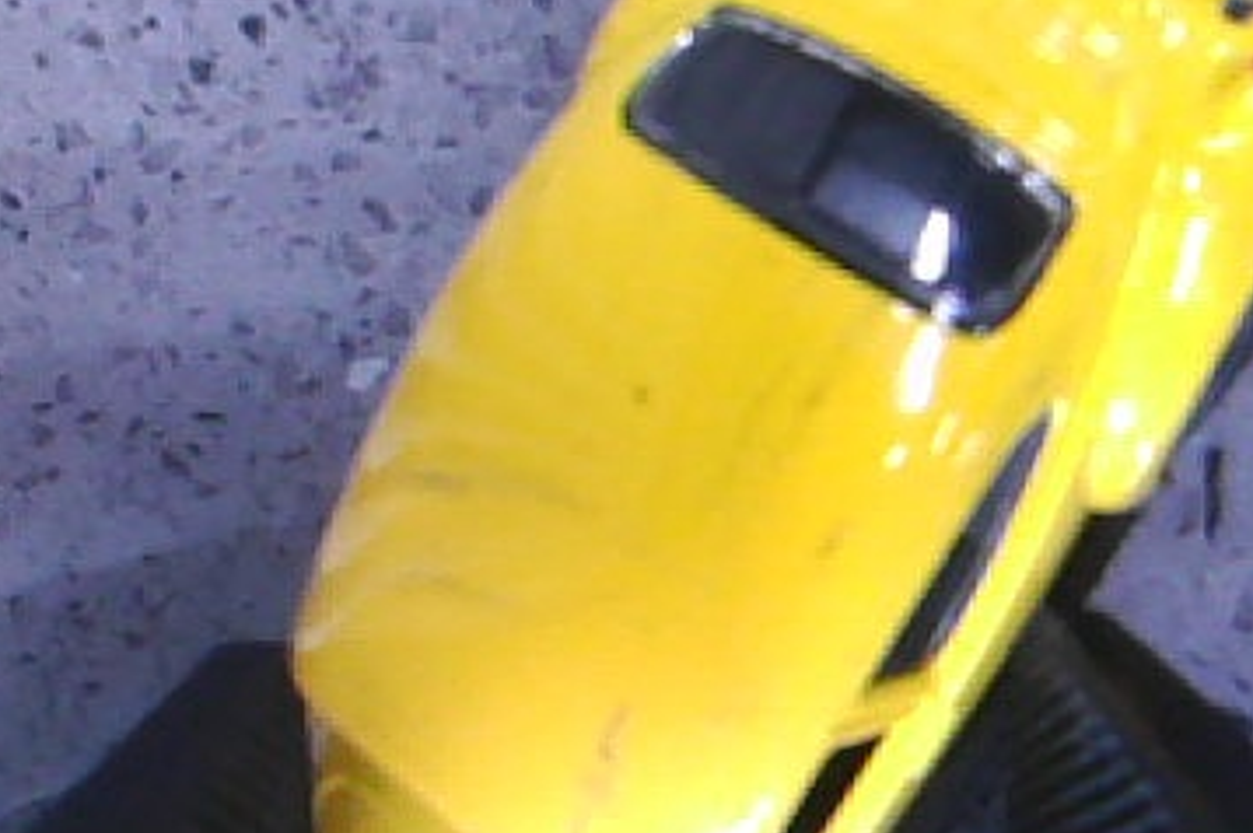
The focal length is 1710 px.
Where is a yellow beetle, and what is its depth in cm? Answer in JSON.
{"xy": [869, 267], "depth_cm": 10.1}
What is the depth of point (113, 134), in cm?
18.2
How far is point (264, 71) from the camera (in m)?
0.173
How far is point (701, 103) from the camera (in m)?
0.105
